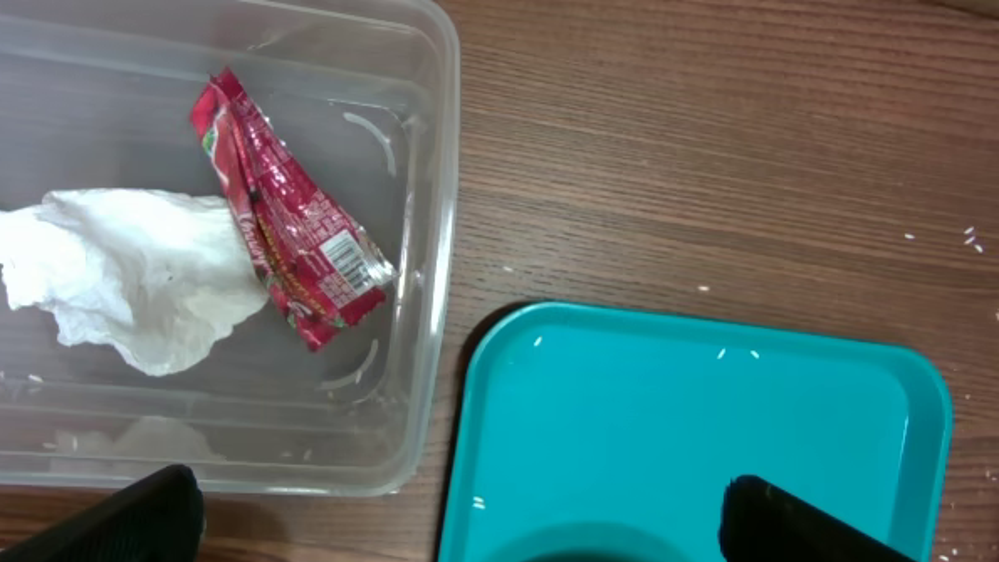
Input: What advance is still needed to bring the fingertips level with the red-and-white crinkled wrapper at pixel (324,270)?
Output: 18.7 centimeters
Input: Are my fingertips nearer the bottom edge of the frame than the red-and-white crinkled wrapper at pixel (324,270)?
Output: yes
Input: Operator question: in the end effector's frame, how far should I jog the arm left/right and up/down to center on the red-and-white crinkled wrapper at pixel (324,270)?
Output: left by 7.1 centimeters; down by 3.6 centimeters
